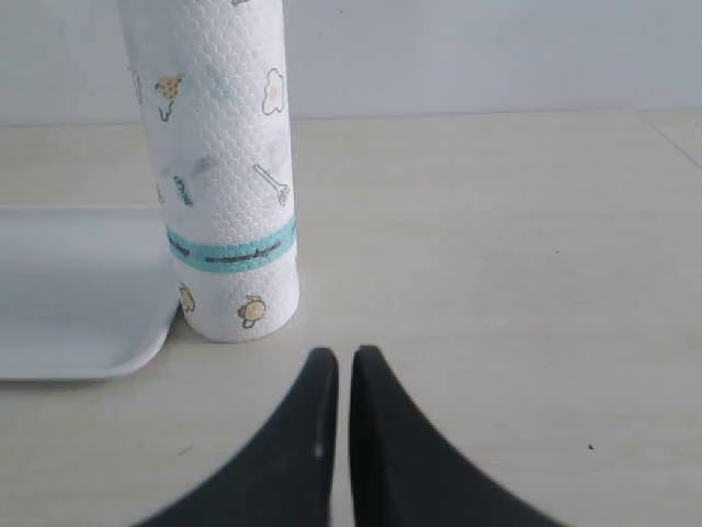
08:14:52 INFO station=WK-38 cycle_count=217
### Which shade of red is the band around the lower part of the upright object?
It isn't red; the band is teal

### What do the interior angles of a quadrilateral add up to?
They add up to 360 degrees.

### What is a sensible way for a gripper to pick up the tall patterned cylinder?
Grip its sides gently, without crushing it

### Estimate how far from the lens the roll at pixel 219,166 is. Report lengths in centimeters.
29.6

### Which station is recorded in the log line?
WK-38

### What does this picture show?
A white paper towel roll with small printed drawings stands beside a pale tray on a light wooden surface, with two dark gripper fingers in the foreground.

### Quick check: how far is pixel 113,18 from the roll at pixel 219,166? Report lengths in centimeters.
42.0

